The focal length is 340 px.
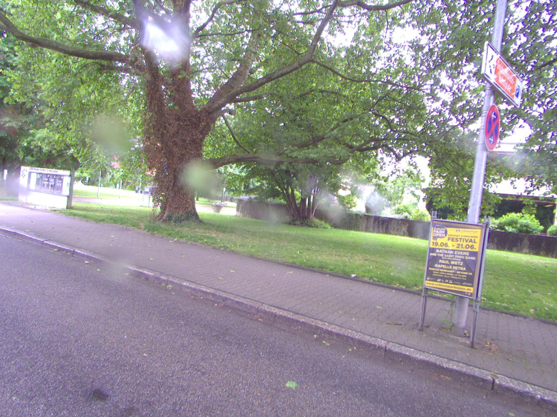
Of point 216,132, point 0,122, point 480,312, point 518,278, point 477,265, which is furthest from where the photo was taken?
point 0,122

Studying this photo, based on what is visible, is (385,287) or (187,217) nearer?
(385,287)

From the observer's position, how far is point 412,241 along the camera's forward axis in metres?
19.8

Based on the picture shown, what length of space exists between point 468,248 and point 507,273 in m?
8.21

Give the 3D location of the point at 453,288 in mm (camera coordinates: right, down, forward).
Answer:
(2297, 1014, 4436)

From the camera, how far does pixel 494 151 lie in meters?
4.60

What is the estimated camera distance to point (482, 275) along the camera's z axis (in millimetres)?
4171

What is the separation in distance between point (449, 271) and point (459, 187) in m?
15.1

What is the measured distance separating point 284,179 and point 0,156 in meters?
27.0

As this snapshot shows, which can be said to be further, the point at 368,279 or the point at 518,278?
the point at 518,278

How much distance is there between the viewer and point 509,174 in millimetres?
13591

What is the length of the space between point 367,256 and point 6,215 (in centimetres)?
1320

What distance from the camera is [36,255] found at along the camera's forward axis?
24.7 ft

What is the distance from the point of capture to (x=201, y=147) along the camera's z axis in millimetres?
14161

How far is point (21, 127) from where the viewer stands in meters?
30.9

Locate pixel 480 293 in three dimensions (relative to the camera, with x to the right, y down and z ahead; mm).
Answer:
(2495, 1015, 4162)

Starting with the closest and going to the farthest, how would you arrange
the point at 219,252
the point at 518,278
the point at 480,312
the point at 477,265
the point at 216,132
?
the point at 477,265 → the point at 480,312 → the point at 219,252 → the point at 518,278 → the point at 216,132

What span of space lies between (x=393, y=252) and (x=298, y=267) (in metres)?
6.61

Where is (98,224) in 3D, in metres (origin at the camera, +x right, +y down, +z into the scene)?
(-6.66, 0.58, 12.89)

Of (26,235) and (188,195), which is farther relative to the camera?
(188,195)

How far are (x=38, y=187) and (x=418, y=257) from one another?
735 inches

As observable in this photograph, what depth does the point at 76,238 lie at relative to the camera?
9468 millimetres

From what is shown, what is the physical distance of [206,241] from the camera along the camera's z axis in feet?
34.2
